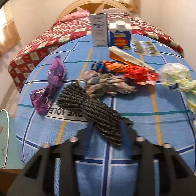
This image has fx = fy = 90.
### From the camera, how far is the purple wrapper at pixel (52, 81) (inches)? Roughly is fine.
approx. 7 inches

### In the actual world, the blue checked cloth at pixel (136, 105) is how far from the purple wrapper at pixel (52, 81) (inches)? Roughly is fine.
approx. 7 inches

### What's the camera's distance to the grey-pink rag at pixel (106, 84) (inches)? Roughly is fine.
approx. 6 inches

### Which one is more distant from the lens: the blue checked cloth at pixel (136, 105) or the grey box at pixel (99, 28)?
the grey box

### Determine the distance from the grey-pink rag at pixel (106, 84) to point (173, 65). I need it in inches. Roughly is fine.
approx. 5 inches

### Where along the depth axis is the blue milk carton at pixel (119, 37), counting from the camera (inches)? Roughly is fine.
approx. 10 inches

